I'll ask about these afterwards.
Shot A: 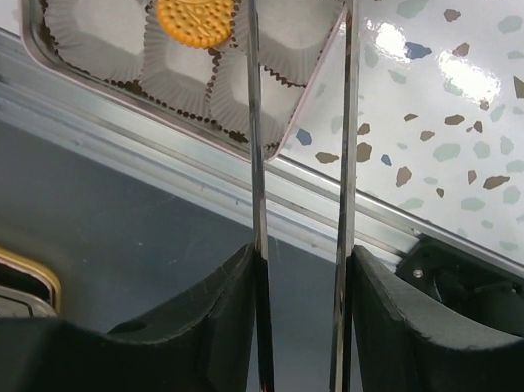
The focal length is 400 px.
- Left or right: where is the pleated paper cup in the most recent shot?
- Left.
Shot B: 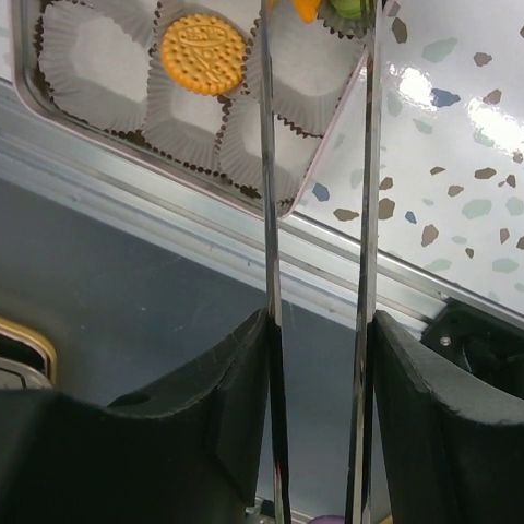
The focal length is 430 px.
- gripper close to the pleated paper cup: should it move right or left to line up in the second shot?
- Left.
